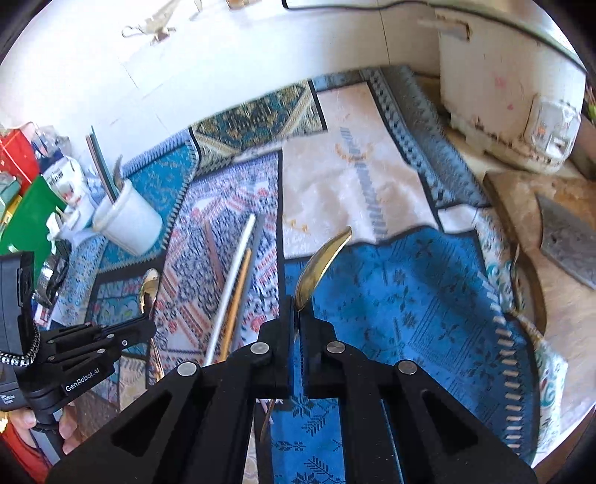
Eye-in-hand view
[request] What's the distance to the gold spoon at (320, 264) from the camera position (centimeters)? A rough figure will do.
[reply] about 11 centimeters
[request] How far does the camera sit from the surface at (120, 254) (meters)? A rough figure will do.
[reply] about 0.33 meters
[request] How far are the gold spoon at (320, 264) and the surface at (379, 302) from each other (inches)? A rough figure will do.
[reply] about 4 inches
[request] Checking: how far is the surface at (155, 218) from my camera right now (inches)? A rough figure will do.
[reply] about 12 inches
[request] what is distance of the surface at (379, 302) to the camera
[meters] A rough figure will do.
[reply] about 0.17 meters
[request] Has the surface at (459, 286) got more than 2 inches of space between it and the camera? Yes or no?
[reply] yes
